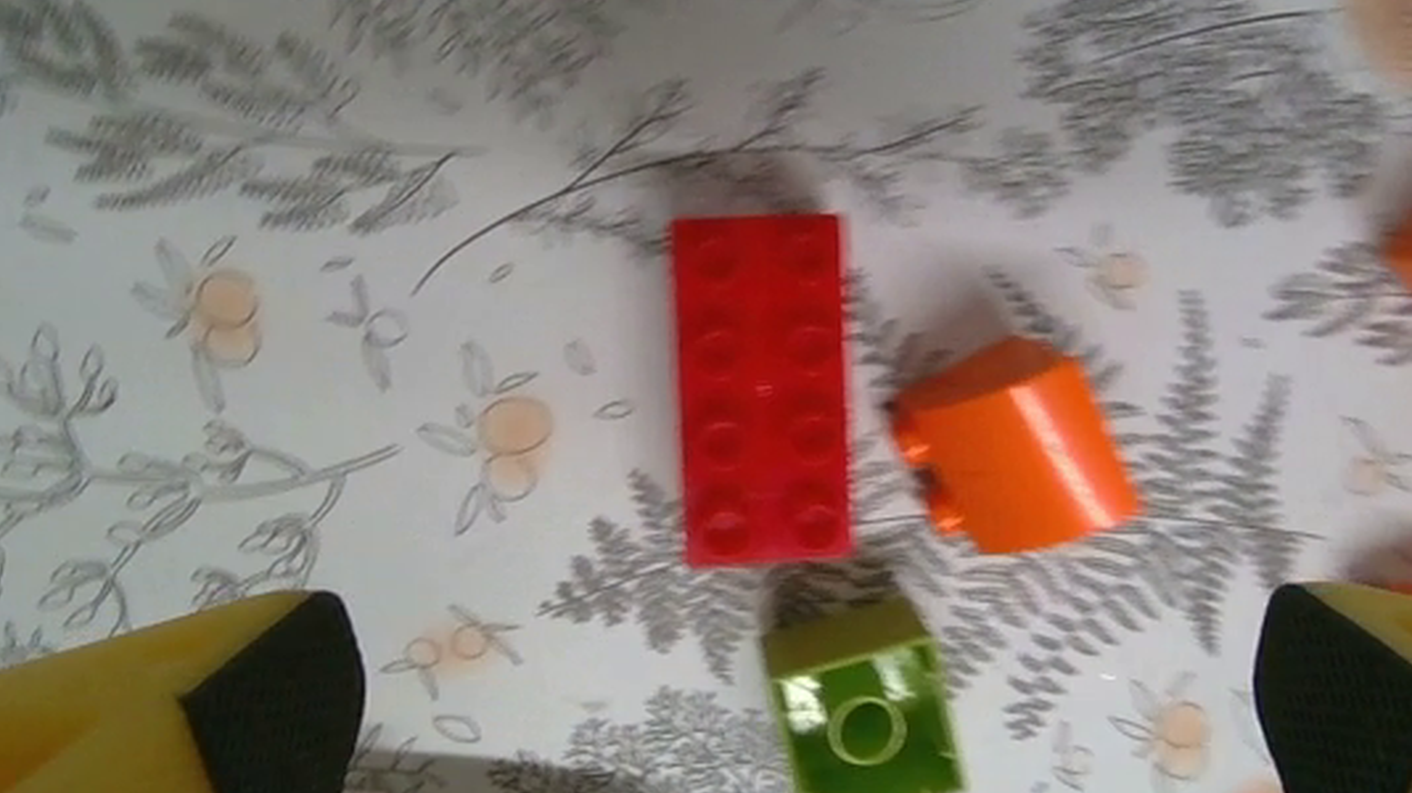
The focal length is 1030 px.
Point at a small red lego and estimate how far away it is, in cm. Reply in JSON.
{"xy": [757, 281], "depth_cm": 18.3}
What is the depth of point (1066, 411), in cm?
18.0
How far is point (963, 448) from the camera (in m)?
0.189
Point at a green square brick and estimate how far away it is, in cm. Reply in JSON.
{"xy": [858, 678], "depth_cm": 18.9}
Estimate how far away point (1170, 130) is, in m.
0.212
